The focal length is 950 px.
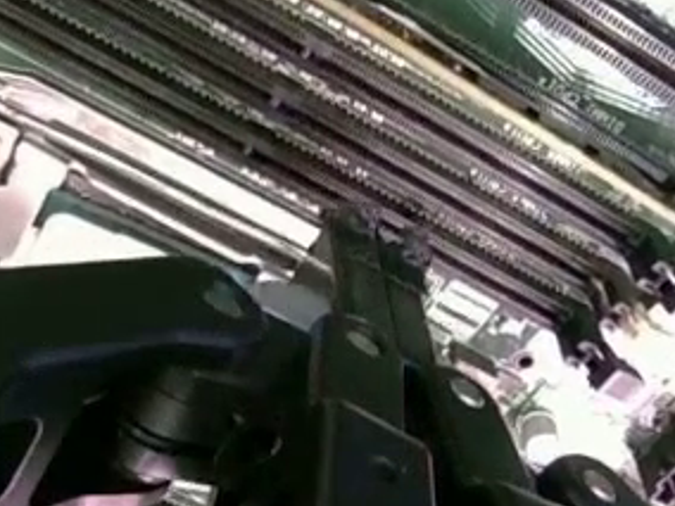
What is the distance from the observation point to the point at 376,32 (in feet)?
0.509

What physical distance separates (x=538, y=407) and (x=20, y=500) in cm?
13.4

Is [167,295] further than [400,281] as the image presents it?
No

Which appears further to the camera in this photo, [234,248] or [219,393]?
[234,248]

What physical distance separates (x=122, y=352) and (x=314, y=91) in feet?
0.269

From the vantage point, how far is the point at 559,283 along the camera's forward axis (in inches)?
7.25

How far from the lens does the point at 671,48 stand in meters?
0.152

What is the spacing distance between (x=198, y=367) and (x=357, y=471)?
0.085 feet

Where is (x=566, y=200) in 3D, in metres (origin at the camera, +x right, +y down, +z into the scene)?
(0.041, -0.009, 0.173)

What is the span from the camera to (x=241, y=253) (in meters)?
0.179

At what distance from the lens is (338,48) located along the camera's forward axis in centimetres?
16.0

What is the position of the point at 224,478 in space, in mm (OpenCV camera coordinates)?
(-13, 26, 106)

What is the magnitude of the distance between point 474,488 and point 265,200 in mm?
87

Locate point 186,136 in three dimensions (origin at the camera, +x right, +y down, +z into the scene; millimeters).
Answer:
(-27, -20, 169)

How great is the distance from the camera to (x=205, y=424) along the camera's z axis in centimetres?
10.6

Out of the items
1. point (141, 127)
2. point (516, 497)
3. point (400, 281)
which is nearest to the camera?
point (516, 497)

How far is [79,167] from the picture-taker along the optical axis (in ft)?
0.554

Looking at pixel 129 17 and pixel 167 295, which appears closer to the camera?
pixel 167 295

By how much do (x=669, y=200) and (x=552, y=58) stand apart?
0.031 m

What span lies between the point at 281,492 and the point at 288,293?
0.045 m

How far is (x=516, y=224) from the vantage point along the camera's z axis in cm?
17.5

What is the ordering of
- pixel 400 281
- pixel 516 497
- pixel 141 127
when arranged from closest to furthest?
pixel 516 497 → pixel 400 281 → pixel 141 127

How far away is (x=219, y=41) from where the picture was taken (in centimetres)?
15.9
